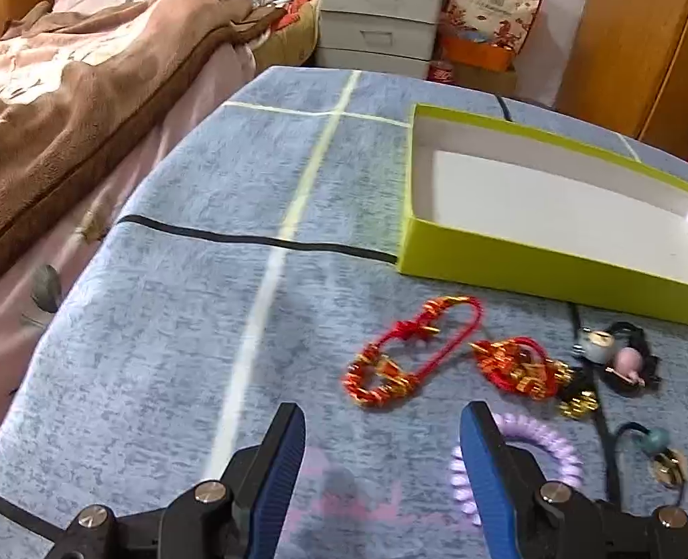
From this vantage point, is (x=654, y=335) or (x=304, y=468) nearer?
(x=304, y=468)

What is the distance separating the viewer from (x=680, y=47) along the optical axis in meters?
0.664

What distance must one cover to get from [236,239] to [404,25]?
1.241m

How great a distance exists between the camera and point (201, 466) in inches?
5.08

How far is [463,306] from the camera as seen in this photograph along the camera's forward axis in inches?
7.52

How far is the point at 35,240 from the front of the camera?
35.7 cm

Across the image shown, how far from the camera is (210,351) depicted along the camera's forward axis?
6.37 inches

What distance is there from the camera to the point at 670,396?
0.157 metres

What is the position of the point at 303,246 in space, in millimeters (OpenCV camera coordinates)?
(-20, -17, 209)

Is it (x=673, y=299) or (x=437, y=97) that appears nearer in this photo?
(x=673, y=299)

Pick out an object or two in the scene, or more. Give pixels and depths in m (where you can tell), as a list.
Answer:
- brown blanket (17,127)
- shallow lime-green box (574,273): 0.178 m
- purple coil hair tie (547,448)

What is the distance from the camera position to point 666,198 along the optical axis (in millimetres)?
277

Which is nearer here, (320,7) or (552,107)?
(320,7)

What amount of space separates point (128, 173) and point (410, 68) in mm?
1077

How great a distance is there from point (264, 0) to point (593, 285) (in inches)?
56.24

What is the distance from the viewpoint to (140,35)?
74.5 cm

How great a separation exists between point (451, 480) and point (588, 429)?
0.225ft

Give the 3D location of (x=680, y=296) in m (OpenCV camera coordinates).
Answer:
(0.186, 0.006, 0.173)
